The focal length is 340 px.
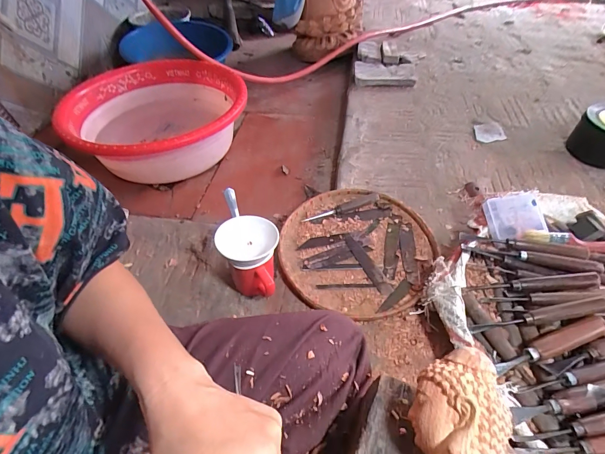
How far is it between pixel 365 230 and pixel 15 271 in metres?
0.558

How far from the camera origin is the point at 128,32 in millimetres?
1333

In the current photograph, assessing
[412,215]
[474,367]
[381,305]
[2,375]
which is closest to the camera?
[2,375]

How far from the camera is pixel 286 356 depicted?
0.381 metres

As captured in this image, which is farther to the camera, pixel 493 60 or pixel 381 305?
pixel 493 60

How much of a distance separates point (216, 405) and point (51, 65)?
1.305m

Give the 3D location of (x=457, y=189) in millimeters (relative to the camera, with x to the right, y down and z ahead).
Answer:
(343, -83, 746)

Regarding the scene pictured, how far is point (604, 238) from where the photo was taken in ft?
1.789

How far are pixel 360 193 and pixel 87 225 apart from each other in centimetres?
56.7

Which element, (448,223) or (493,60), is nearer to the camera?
(448,223)

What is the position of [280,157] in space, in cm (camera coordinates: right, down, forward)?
(-6.3, -19.5, 94.6)

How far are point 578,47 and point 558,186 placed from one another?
780 millimetres

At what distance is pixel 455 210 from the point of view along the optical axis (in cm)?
71.1

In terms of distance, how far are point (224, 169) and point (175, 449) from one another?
794mm

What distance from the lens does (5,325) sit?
195 mm

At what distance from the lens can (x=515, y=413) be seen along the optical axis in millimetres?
382

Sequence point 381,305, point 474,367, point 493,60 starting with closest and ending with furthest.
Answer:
point 474,367
point 381,305
point 493,60

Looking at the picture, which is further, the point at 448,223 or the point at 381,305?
the point at 448,223

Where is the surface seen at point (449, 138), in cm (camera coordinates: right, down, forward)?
(37.8, -22.7, 86.6)

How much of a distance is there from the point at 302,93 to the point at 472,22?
2.238 feet

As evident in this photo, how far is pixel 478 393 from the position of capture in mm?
261

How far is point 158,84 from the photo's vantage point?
3.391ft

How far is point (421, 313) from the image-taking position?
54.3 cm
